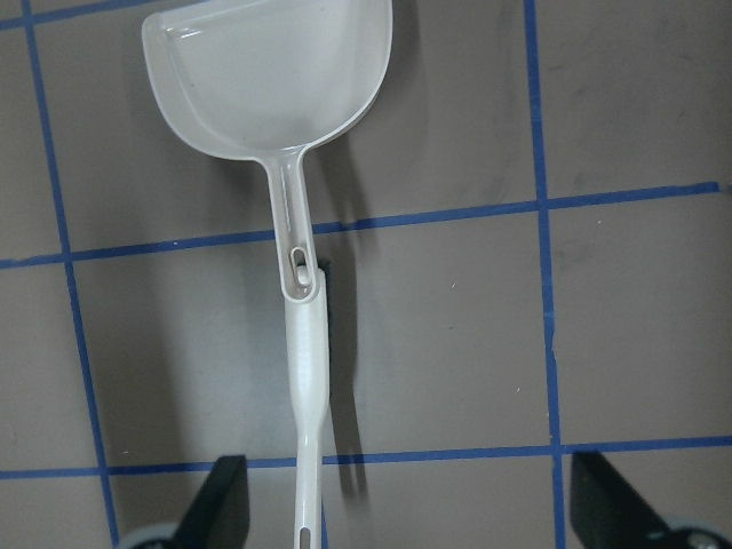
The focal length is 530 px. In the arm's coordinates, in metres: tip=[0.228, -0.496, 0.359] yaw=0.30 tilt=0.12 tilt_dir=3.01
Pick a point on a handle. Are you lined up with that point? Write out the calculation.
Handle: at (305, 319)
Spot straight below the gripper: (423, 314)
Offset right in the image ≈ -0.104 m
Offset up in the image ≈ 0.003 m
Image right, in the arm's axes = (cos(yaw), sin(yaw)) = (cos(0.30), sin(0.30)) = (0.955, 0.296)
Image up, in the arm's axes = (-sin(yaw), cos(yaw)) = (-0.296, 0.955)
Move = offset right × image right + offset up × image up = -0.104 × (0.955, 0.296) + 0.003 × (-0.296, 0.955) = (-0.100, -0.028) m
Goal = tip + move = (0.228, -0.496) + (-0.100, -0.028) = (0.128, -0.524) m
Distance to move = √((-0.100)² + (-0.028)²) = 0.104 m
Lined up (within 0.02 m)? 0.104 ≥ 0.02, so no
